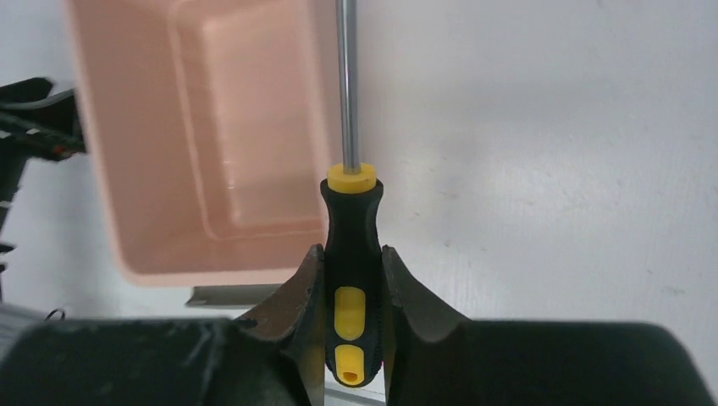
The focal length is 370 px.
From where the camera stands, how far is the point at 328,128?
0.879 ft

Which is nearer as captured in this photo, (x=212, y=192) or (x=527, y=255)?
(x=527, y=255)

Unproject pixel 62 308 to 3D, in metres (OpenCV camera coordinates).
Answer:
(-0.445, 0.153, 0.542)

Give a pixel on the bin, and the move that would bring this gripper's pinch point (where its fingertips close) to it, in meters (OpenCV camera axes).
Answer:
[203, 144], offset (-0.175, -0.088, 0.263)

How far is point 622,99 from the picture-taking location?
12.37 inches

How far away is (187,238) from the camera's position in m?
0.376

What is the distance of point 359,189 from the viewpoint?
0.404 feet

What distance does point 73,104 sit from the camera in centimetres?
40.1

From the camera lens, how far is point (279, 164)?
410mm

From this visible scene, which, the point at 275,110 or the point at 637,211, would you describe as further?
the point at 275,110

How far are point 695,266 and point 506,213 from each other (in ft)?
0.534

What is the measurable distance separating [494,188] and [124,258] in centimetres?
34.0

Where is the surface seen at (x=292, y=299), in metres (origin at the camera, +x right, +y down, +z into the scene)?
(-0.016, 0.022, 0.088)

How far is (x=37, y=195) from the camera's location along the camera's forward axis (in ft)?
1.714

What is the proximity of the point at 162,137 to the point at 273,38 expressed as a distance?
0.514 feet

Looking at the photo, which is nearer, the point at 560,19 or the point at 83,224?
the point at 560,19

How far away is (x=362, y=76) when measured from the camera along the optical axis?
1.211 ft

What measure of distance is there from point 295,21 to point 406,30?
0.119 meters
